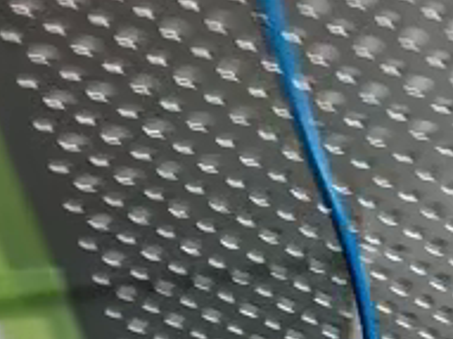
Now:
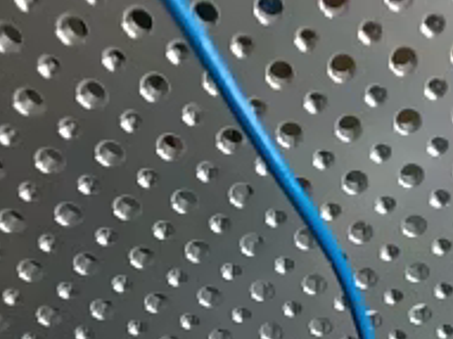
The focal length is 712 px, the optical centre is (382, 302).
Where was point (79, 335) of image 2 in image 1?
out of view
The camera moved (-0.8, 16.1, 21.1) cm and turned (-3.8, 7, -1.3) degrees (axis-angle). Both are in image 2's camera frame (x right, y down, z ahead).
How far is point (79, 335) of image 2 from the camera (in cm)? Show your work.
In image 1: out of view, so can't triangulate
Depth ~ 28.0 cm
